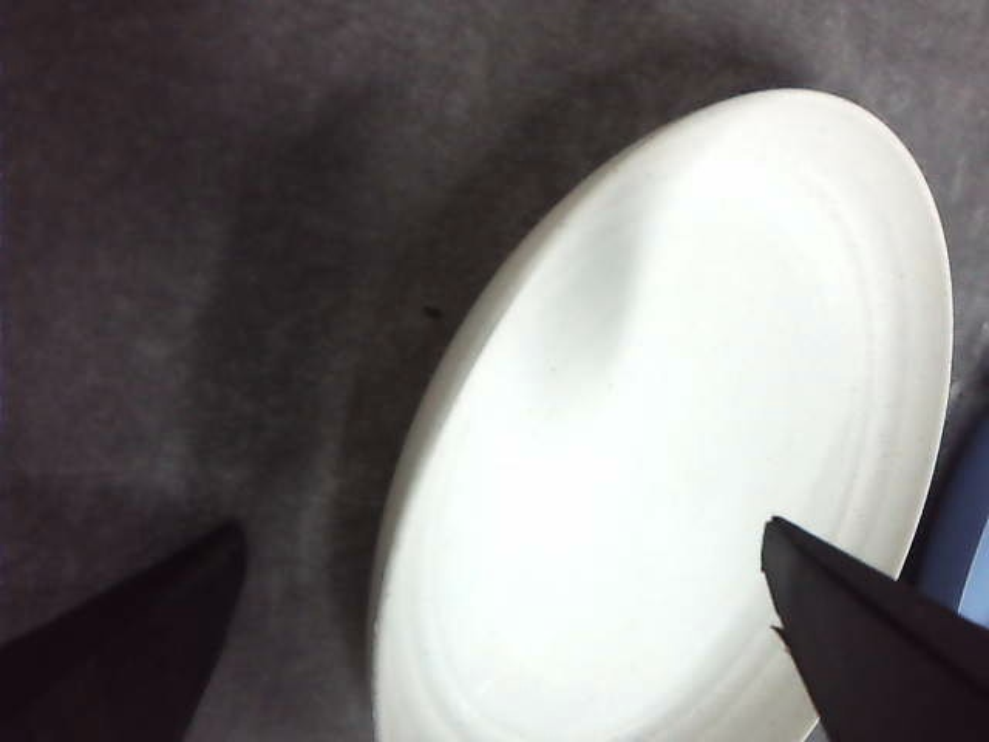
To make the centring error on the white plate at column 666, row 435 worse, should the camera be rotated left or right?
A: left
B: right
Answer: A
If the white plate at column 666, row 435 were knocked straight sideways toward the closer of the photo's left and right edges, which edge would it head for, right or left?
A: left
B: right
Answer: B
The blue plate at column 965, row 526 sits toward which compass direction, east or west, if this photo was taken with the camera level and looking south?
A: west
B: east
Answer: A
